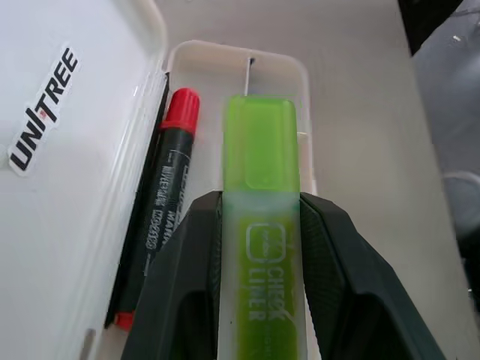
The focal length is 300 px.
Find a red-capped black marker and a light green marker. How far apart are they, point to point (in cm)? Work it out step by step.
Red-capped black marker: pixel (163, 198), depth ≈ 14.5 cm
Light green marker: pixel (262, 304), depth ≈ 8.3 cm
Gap in the image plane ≈ 5.0 cm
Depth gap = 14.5 - 8.3 = 6.2 cm
Total distance = √(gap in the image plane² + depth gap²) = √(5.0² + 6.2²) = 8.0 cm
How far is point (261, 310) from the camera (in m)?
0.082
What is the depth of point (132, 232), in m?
0.139
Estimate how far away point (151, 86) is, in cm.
16.3
